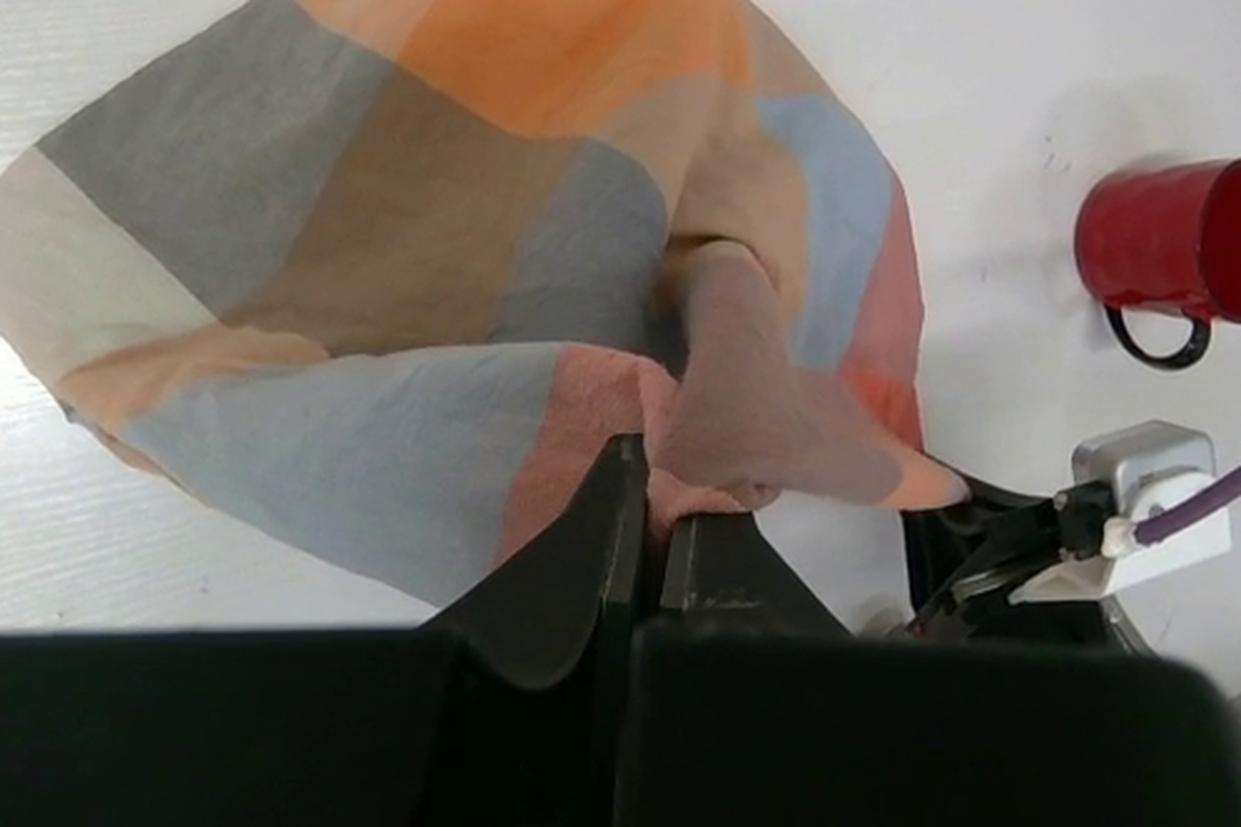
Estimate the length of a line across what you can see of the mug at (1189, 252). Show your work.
Physical size ≈ 10.4 cm
Opposite edges: (1180, 165), (1201, 358)
Size in pixels = sqrt((1201 - 1180)^2 + (358 - 165)^2) = 194 px
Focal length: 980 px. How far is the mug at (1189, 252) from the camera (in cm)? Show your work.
Depth = focal length * physical size / size in pixels = 980 * 10.4 / 194 = 52.5 cm
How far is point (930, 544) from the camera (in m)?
0.439
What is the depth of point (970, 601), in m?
0.362
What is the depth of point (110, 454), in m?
0.357
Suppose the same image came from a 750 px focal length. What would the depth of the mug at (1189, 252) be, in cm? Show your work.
Depth = focal length * physical size / size in pixels = 750 * 10.4 / 194 = 40.2 cm
